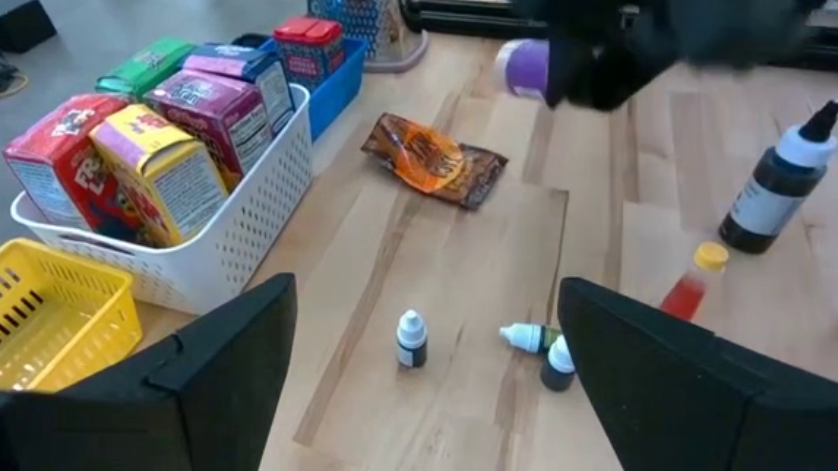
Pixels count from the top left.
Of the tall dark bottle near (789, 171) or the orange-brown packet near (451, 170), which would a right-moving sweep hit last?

The tall dark bottle

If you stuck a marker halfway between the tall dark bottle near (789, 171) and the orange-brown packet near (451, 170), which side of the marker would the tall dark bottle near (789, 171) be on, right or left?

Right

